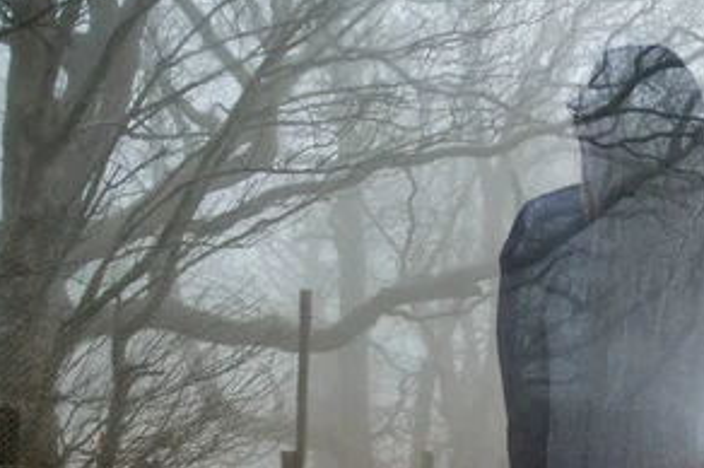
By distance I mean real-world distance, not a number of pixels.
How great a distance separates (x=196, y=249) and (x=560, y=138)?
4196mm

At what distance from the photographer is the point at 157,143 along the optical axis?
24.8ft

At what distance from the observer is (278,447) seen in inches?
344

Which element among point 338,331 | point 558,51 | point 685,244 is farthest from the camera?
point 338,331

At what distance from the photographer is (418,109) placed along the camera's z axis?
772cm

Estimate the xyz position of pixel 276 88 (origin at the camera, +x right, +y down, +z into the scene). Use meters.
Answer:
(-0.45, -0.89, 7.51)

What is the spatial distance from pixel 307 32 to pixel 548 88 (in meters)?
1.91

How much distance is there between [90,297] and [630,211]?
528 centimetres

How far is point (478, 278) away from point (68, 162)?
348 centimetres

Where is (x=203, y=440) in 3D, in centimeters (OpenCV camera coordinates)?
(-92, 128, 749)

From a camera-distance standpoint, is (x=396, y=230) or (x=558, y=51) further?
(x=396, y=230)

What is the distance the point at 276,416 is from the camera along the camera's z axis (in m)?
8.52

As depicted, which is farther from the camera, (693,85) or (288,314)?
(288,314)

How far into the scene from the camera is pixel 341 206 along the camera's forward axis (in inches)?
360

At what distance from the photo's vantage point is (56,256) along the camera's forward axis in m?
6.72

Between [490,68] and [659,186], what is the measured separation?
568cm

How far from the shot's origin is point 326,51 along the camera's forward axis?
25.8ft

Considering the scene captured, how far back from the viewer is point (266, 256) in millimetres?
9687

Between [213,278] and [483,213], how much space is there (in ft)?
8.69

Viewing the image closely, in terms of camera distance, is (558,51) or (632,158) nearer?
(632,158)

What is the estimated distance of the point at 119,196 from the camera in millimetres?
7271

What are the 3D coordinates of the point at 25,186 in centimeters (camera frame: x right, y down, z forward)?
(-183, -25, 703)

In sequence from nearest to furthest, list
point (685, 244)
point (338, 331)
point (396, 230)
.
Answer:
1. point (685, 244)
2. point (396, 230)
3. point (338, 331)
